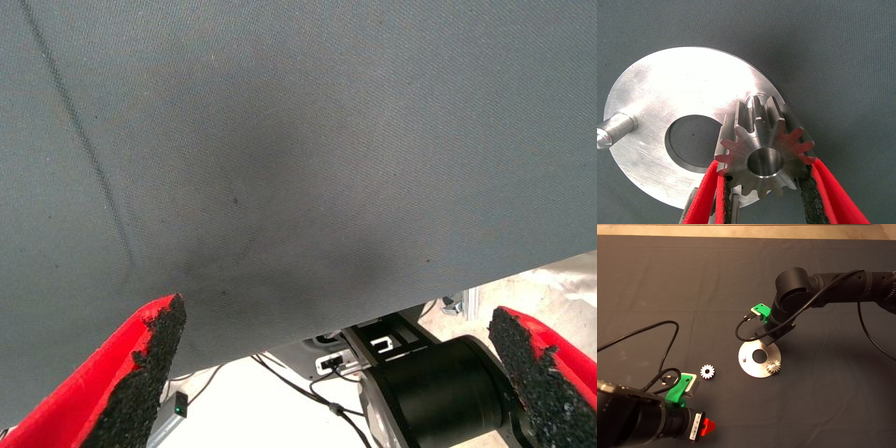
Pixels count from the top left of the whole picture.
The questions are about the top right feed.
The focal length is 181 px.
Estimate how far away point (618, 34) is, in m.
0.112
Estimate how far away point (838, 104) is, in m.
0.126
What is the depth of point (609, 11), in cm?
10.8
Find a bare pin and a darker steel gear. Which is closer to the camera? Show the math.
Bare pin: pixel (616, 128), depth: about 10.8 cm
Darker steel gear: pixel (765, 140), depth: about 7.0 cm
Depths: 7.0 < 10.8
Closer: darker steel gear
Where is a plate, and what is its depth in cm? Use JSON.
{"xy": [681, 84], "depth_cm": 11.6}
